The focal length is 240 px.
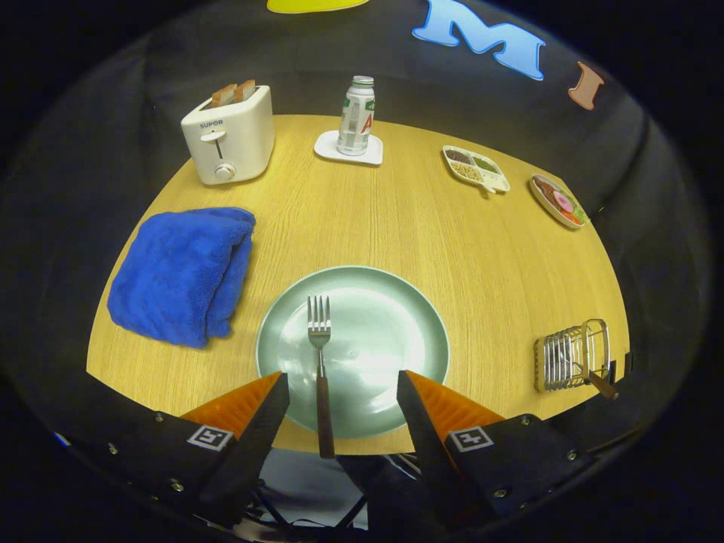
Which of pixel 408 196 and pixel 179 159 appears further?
pixel 179 159

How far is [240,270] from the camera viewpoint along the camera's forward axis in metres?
0.23

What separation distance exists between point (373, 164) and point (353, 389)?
0.42 metres

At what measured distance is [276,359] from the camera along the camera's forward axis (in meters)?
0.22

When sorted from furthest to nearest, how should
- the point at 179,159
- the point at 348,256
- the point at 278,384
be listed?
the point at 179,159, the point at 348,256, the point at 278,384

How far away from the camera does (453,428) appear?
0.07m

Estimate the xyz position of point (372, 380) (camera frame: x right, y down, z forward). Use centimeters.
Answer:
(1.2, 13.1, 23.1)

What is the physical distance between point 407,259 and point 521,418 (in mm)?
272

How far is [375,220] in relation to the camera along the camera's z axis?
1.144ft

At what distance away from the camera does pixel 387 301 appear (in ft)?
0.89

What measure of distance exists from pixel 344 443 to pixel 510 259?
394 millimetres

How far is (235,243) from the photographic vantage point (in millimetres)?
228

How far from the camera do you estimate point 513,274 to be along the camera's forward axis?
345mm

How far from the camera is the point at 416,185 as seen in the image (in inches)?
16.22

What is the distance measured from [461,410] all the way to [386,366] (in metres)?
0.16

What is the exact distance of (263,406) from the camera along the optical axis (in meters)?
0.10

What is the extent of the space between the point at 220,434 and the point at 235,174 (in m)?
0.38

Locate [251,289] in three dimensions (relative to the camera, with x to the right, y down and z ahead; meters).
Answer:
(-0.128, 0.023, 0.262)

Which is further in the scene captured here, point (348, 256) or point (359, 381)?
point (348, 256)

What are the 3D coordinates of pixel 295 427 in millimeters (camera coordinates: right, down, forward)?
(-65, 179, 188)

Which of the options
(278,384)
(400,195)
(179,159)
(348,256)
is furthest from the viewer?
(179,159)

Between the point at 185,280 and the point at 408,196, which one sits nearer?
the point at 185,280

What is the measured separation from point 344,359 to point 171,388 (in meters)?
0.21
